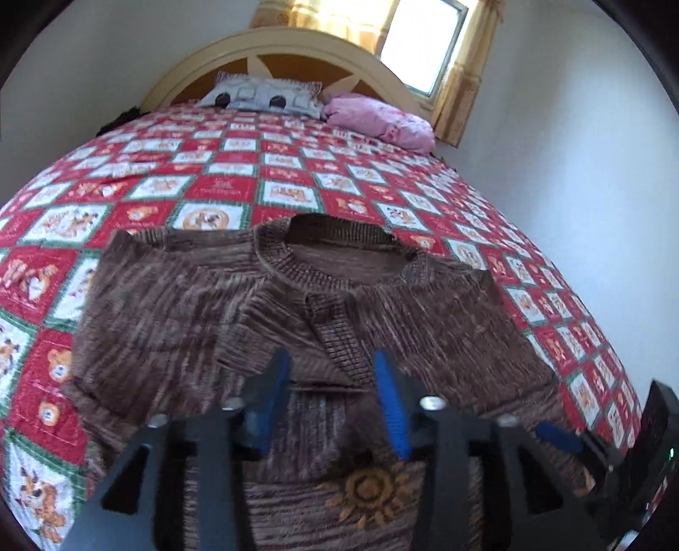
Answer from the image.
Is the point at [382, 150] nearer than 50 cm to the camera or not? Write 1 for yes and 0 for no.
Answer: 0
